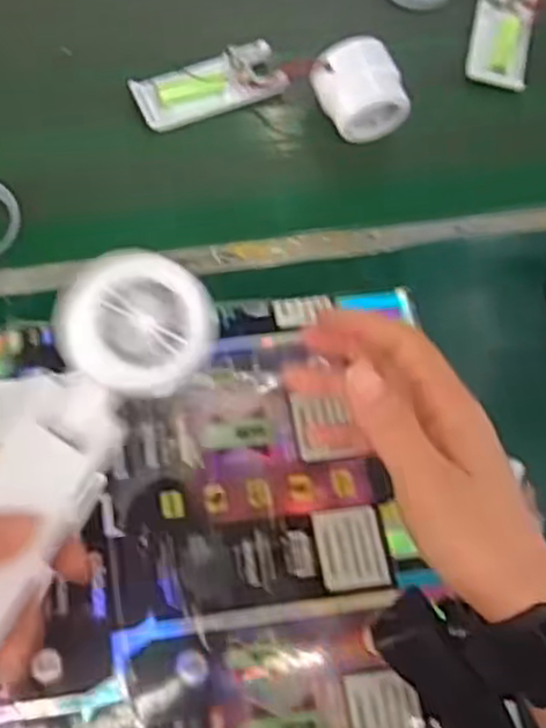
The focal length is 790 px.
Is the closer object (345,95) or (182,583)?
(182,583)

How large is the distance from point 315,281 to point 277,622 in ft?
0.652

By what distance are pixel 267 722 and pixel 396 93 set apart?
1.237 feet

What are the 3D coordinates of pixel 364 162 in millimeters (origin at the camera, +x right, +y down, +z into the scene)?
(68, -148, 578)

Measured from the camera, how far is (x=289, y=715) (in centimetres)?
42.0

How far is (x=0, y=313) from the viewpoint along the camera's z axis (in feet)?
1.515

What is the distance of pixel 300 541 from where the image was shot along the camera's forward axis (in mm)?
449

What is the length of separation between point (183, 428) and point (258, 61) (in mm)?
276

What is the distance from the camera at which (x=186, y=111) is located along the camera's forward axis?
21.13 inches

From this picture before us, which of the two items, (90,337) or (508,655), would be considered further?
(508,655)

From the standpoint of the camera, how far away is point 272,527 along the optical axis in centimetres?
44.9

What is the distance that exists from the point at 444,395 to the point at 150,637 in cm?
20.0

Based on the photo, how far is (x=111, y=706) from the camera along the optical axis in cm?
41.4

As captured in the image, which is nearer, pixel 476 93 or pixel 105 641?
pixel 105 641

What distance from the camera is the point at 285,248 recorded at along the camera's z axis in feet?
1.674

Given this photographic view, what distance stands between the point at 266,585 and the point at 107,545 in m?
0.087

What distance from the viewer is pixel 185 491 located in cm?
45.0

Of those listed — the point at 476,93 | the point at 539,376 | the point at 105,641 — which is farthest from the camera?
the point at 476,93

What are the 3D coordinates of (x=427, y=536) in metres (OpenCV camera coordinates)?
(0.060, 0.067, 0.337)

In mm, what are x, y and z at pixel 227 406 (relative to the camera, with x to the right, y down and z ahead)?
(-27, 24, 467)

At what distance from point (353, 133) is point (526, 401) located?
0.666 feet

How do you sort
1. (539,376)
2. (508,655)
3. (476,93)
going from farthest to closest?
(476,93) > (539,376) > (508,655)

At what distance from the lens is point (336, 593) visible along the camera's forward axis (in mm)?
443
